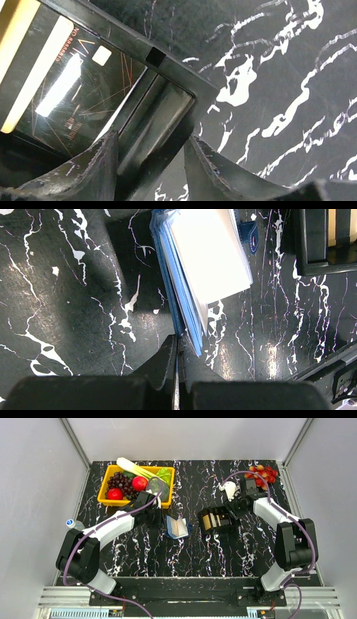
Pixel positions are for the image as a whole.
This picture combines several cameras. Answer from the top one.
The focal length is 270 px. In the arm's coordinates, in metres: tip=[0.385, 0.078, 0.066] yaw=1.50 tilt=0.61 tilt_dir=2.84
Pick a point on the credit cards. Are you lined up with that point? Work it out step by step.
Credit cards: at (22, 65)
Where the gripper would land if it went straight down: (151, 137)
Gap right in the image: about -0.077 m
Gap up in the image: about 0.036 m
Image right, in the arm's axes = (cos(yaw), sin(yaw)) = (cos(1.50), sin(1.50)) = (0.071, 0.997)
Image up, in the arm's axes = (-sin(yaw), cos(yaw)) = (-0.997, 0.071)
Move = gap right * image right + gap up * image up = -0.077 * (0.071, 0.997) + 0.036 * (-0.997, 0.071) = (-0.041, -0.074) m
Goal = tip + move = (0.385, 0.078) + (-0.041, -0.074) = (0.344, 0.004) m
Length of the move = sqrt((-0.041)^2 + (-0.074)^2) = 0.085 m
Lined up (within 0.02 m)? 0.085 >= 0.02, so no
